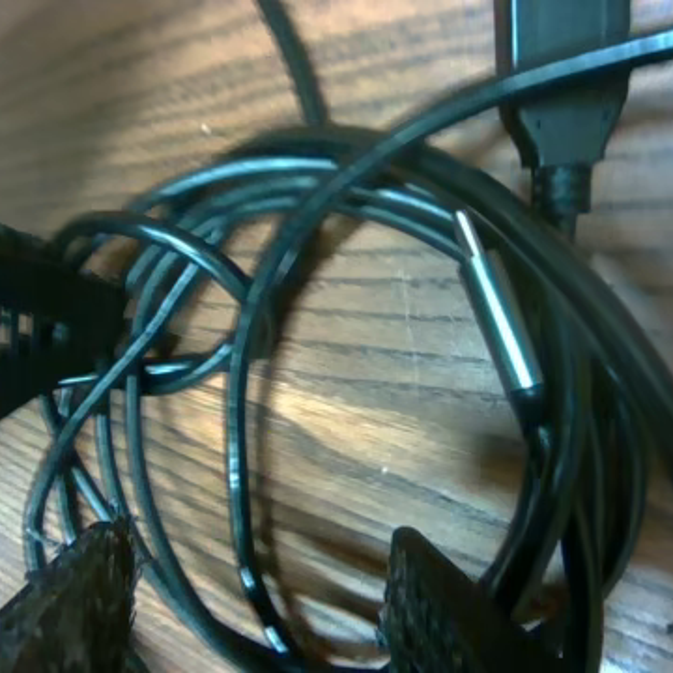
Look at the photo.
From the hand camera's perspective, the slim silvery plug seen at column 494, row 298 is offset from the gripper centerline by 35 mm up.
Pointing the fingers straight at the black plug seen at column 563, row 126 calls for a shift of 44 mm right and 62 mm up.
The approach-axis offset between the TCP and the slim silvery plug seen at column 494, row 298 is 21 mm.
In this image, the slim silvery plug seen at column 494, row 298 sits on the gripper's right.
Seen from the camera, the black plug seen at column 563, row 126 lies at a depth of 89 mm.
